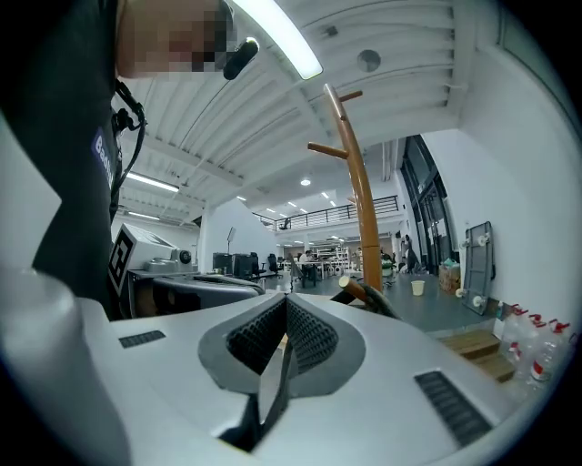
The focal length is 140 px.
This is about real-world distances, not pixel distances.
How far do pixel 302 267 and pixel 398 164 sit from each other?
5.25 metres

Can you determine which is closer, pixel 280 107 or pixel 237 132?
pixel 280 107

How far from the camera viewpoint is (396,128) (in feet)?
4.00

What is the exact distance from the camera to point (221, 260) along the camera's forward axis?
11.804 ft

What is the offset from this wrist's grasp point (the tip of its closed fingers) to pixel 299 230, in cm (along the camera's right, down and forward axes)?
(45.0, -1.7, 594.6)

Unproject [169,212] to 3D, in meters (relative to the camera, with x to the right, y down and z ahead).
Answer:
(-4.136, -0.599, 3.841)

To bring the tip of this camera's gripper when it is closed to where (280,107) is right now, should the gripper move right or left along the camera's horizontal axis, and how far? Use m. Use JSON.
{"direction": "left", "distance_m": 0.101}

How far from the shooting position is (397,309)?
5.533ft

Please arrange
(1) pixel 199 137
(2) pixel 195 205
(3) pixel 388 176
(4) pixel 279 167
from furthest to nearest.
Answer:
(3) pixel 388 176, (2) pixel 195 205, (4) pixel 279 167, (1) pixel 199 137

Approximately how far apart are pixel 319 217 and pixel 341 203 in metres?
1.12

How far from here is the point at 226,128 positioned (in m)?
1.53

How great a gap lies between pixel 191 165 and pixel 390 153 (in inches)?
223.34

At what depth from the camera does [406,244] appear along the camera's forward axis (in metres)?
3.96

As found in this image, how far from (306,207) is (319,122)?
14.517 ft

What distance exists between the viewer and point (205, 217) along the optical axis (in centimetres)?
360.3

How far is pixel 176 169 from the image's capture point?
2188 mm

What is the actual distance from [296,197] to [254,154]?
3322 millimetres

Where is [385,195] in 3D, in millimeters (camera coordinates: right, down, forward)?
(3989, -1449, 4988)

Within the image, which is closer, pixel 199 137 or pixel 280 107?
pixel 280 107

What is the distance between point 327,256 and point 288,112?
4.94m

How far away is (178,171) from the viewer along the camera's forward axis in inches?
88.57

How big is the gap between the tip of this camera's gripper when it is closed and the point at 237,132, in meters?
2.21

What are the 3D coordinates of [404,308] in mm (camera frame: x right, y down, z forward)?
(1843, 1273, 1648)

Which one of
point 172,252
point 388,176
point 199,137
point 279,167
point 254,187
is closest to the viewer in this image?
point 172,252

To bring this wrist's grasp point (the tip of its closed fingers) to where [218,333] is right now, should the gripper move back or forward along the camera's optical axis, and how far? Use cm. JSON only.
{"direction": "back", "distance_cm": 5.1}

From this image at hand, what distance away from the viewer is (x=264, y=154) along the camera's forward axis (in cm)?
215.8
